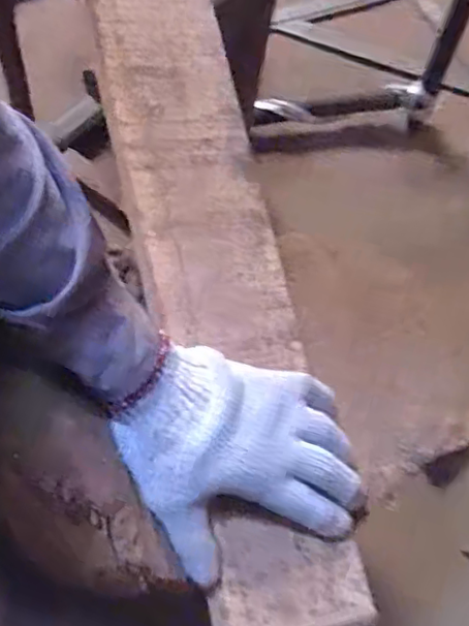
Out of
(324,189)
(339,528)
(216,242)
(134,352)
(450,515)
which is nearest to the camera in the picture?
(134,352)

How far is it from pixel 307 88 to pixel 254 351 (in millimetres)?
879

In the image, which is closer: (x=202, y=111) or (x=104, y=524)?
(x=104, y=524)

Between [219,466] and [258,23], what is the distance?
0.561 m

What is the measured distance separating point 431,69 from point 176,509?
41.76 inches

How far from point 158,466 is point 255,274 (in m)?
0.179

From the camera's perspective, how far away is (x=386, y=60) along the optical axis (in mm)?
1230

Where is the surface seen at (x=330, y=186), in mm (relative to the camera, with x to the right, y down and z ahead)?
(165, -222, 1129)

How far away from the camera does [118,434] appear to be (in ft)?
1.370

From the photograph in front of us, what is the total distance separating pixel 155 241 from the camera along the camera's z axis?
0.500 meters

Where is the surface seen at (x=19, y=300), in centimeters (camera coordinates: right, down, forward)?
(-12.3, -0.7, 35.5)

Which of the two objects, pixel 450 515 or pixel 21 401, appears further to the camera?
pixel 450 515

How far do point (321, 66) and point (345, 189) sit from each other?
0.844 ft

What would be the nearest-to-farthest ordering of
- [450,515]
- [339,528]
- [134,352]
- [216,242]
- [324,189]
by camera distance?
[134,352], [339,528], [216,242], [450,515], [324,189]

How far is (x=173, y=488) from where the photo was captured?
41.6 centimetres

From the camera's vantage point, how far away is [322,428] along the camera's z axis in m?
0.462

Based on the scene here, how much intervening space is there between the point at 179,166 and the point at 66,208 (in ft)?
0.639

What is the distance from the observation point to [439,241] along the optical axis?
1150 millimetres

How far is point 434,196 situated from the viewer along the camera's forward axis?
3.583 ft

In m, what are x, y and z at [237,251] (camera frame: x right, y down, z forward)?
(0.001, -0.050, 0.517)

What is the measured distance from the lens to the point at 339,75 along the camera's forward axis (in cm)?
120.4

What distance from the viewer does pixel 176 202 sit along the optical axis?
515 mm

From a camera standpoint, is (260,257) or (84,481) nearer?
(84,481)
